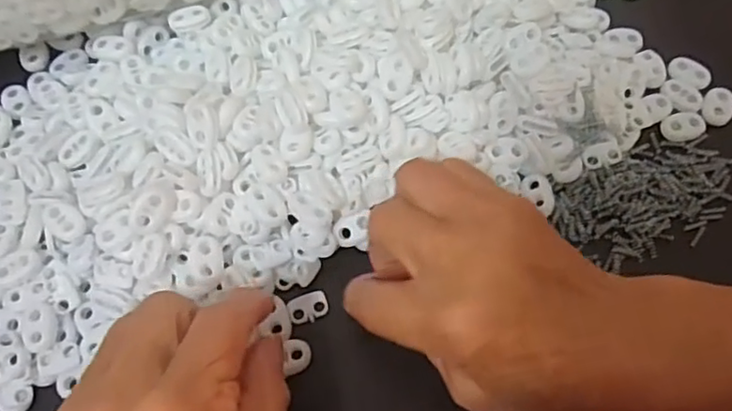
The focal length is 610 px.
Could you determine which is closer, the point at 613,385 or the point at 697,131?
the point at 613,385

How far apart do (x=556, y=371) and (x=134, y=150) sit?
0.696ft

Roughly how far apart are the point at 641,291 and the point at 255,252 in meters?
0.164

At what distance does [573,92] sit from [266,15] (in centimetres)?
16.6

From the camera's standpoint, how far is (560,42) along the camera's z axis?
13.06 inches

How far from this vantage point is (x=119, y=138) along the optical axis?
296 millimetres

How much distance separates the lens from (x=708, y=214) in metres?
0.300

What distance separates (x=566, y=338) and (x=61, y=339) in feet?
0.711

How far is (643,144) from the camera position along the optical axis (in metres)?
0.317

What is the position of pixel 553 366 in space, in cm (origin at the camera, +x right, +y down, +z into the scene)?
(6.4, 5.5, 20.7)

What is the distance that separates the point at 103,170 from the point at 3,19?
0.096 m

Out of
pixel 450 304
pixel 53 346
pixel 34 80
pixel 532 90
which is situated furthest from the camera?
pixel 34 80

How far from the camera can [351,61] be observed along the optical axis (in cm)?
29.9

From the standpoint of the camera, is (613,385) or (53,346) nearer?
(613,385)

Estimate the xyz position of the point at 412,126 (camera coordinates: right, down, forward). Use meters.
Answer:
(0.023, -0.039, 0.298)

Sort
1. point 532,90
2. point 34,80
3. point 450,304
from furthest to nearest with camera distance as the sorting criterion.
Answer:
point 34,80
point 532,90
point 450,304

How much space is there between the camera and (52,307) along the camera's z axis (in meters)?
0.277

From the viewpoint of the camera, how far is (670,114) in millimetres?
322

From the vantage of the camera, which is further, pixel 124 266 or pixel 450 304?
pixel 124 266

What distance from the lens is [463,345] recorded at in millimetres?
202

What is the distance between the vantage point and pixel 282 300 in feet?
0.928

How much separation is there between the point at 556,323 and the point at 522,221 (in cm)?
3.8

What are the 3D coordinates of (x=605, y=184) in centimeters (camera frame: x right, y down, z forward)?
(11.8, -1.0, 30.0)
